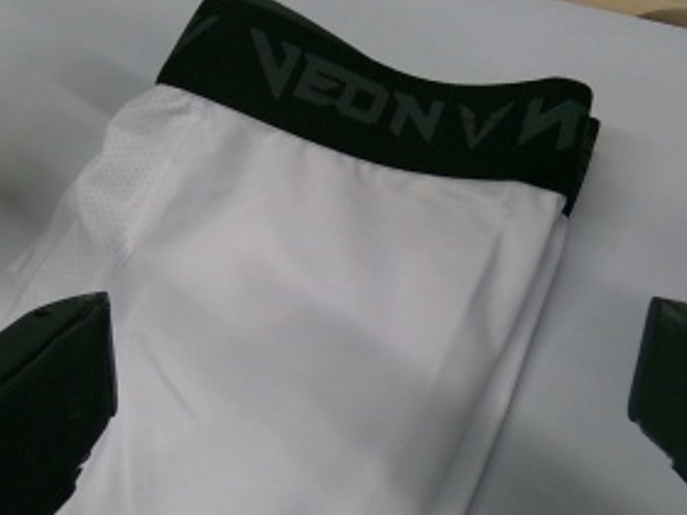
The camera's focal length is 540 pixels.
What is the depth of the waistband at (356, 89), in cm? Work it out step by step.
Real size ≈ 14.1 cm
Opposite edges: (180, 42), (590, 152)
Size in pixels = √((590 - 180)² + (152 - 42)²) = 424 px
Depth = focal length · real size / size in pixels = 540 · 14.1 / 424 = 18.0 cm
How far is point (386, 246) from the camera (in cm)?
17.5
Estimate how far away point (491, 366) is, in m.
0.151
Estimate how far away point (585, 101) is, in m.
0.155
